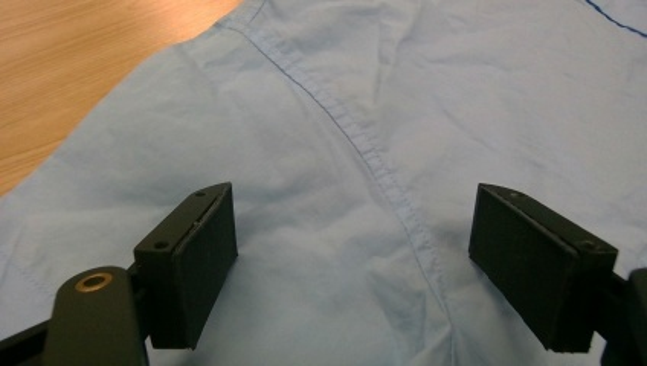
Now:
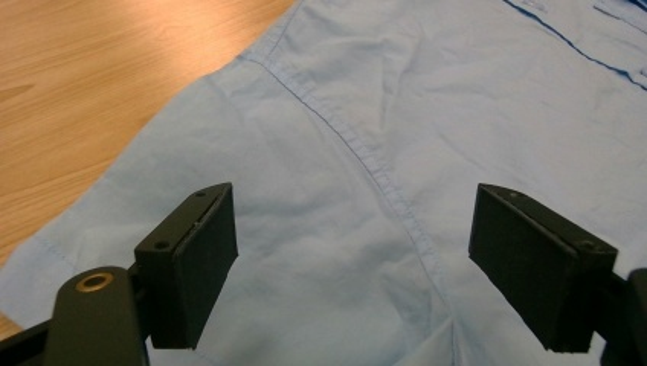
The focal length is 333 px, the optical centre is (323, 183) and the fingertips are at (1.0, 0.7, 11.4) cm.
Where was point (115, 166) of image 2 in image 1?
[66, 145]
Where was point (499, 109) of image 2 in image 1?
[513, 81]
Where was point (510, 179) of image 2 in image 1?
[525, 161]
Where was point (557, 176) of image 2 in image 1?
[582, 158]
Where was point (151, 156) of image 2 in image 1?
[108, 133]
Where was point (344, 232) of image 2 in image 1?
[326, 221]
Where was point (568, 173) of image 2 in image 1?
[595, 154]
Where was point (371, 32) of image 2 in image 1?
out of view
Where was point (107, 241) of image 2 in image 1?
[50, 230]
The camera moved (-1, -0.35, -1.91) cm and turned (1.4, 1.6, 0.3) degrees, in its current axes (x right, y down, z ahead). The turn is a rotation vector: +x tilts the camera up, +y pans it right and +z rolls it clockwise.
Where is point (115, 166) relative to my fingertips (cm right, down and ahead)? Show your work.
In image 1: (66, 145)
Lens distortion: small
With the camera's turn undone = (66, 145) rotated by (-1.4, -1.6, -0.3) degrees = (51, 154)
Disparity in x = 51 − 115 = -64 px
Pixels from centre = 51 − 323 = -272 px
Depth = (focal length × move right − pixels from centre × move ahead) ÷ disparity = (333 × (-1) − (-272) × (-1.91)) ÷ (-64) = (-333 − 519.52) ÷ (-64) = -852.52 ÷ (-64) = 13.3 cm
Right of the camera = (x − centre x) × depth ÷ focal length = (115 − 323) × 13.3 ÷ 333 = -8.3 cm
Down from the camera = (y − centre y) × depth ÷ focal length = (166 − 183) × 13.3 ÷ 333 = -0.7 cm
Offset = (right, down, depth) − fingertips = (-8.3, -0.7, 13.3) − (1.0, 0.7, 11.4) = (-9.3, -1.4, 1.9) cm
Would the fingertips close on that exact spot? no
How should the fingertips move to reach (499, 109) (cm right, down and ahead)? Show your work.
In image 1: (513, 81)
Lens distortion: small
With the camera's turn undone = (513, 81) rotated by (-1.4, -1.6, -0.3) degrees = (499, 90)
Disparity in y = 90 − 109 = -19 px
Pixels from centre = 90 − 183 = -93 px
Depth = (focal length × move down − pixels from centre × move ahead) ÷ disparity = (333 × (-0.35) − (-93) × (-1.91)) ÷ (-19) = (-116.55 − 177.63) ÷ (-19) = -294.18 ÷ (-19) = 15.5 cm
Right of the camera = (x − centre x) × depth ÷ focal length = (499 − 323) × 15.5 ÷ 333 = 8.2 cm
Down from the camera = (y − centre y) × depth ÷ focal length = (109 − 183) × 15.5 ÷ 333 = -3.4 cm
Offset = (right, down, depth) − fingertips = (8.2, -3.4, 15.5) − (1.0, 0.7, 11.4) = (7.2, -4.1, 4.1) cm
Would the fingertips close on that exact spot? no
